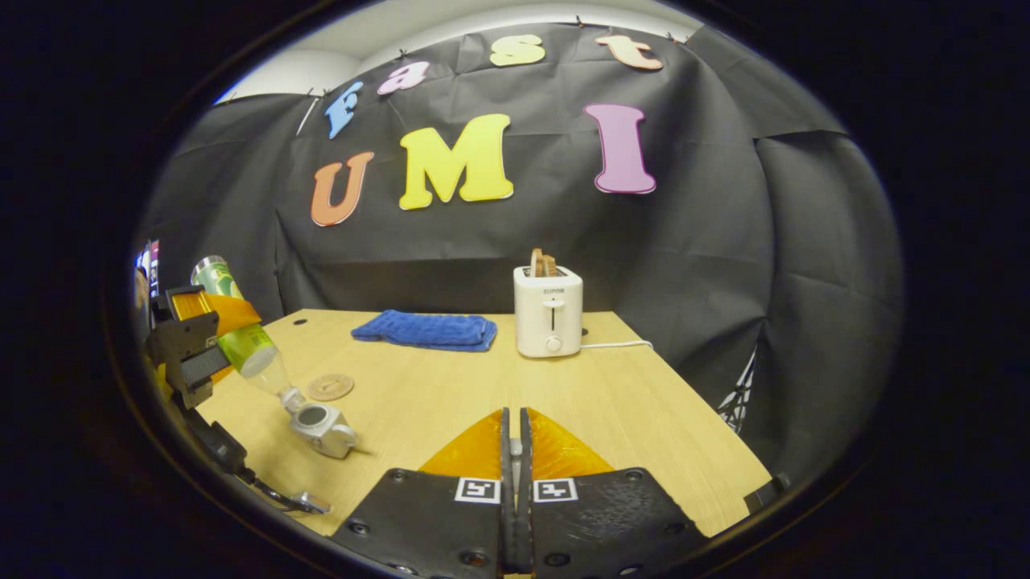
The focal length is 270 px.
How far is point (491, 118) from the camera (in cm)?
55.0
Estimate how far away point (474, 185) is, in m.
0.627
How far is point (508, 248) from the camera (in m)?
0.663
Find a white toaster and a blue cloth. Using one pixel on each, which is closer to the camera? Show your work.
White toaster: at (549, 296), depth: about 45.1 cm
Blue cloth: at (423, 330), depth: about 61.1 cm
Comparison: 45.1 < 61.1
Answer: white toaster
